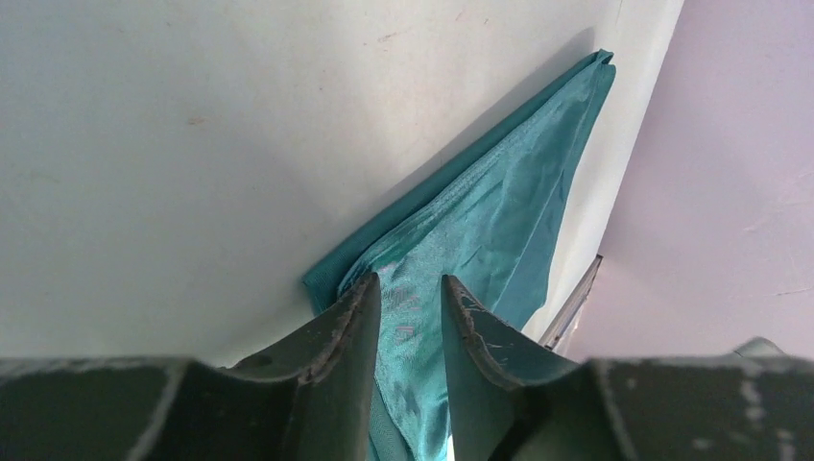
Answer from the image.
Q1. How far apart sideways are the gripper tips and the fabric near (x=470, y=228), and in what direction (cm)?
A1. right: 3.1

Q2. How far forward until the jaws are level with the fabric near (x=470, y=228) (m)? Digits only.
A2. 0.045

